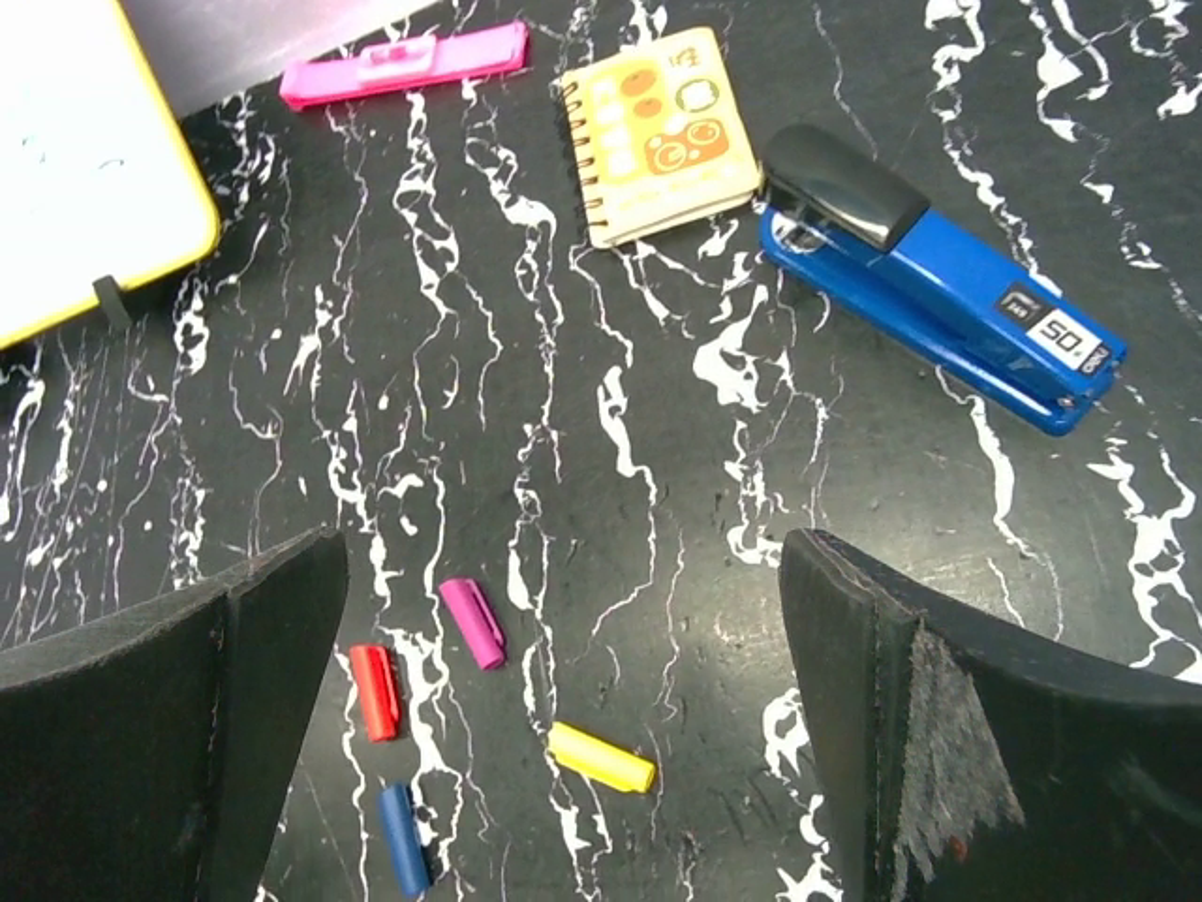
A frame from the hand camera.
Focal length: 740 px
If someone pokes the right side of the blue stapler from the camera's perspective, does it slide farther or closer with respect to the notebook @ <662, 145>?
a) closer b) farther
a
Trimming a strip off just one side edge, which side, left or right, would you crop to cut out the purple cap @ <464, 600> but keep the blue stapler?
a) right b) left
b
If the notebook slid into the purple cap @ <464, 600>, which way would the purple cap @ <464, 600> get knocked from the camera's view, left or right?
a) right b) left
b
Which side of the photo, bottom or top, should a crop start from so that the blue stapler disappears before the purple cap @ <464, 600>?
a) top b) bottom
a
